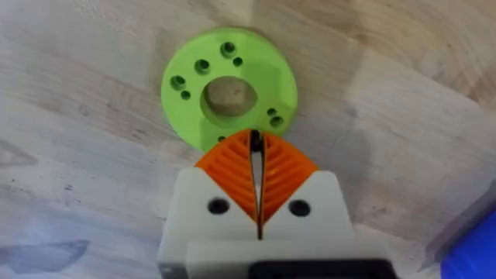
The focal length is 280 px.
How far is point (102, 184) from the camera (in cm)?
24.5
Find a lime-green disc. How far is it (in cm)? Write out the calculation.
Location: (229, 53)
Edge pixels: (162, 100), (291, 72)
Apparent size = sqrt((291 - 162)^2 + (100 - 72)^2) = 132 px
Actual size: about 9.3 cm
Depth = focal length * actual size / apparent size = 280 * 9.3 / 132 = 19.7 cm
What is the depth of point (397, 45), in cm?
18.3
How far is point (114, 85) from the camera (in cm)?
19.9
